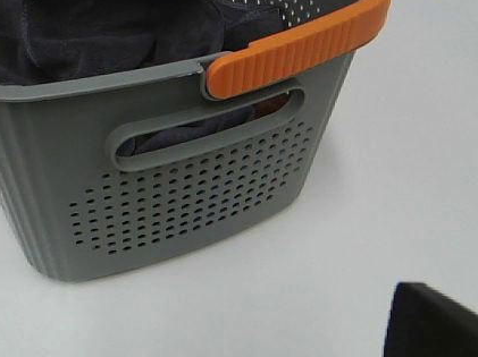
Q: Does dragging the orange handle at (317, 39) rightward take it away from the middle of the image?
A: yes
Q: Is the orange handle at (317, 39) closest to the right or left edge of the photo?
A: right
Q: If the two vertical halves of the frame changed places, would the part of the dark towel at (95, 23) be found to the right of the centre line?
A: yes
